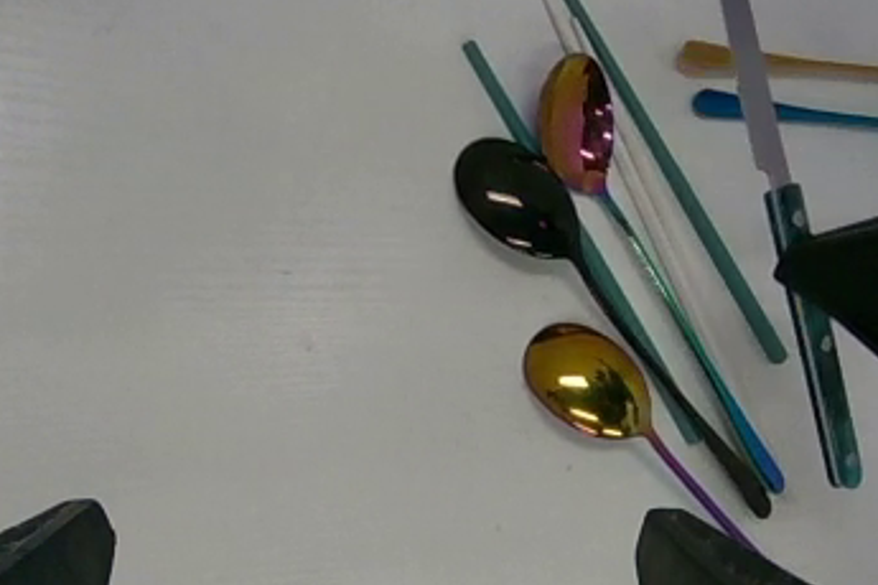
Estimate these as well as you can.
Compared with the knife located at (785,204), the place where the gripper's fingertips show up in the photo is lower.
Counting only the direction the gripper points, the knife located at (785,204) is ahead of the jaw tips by 18.9 cm.
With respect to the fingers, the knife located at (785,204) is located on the right.
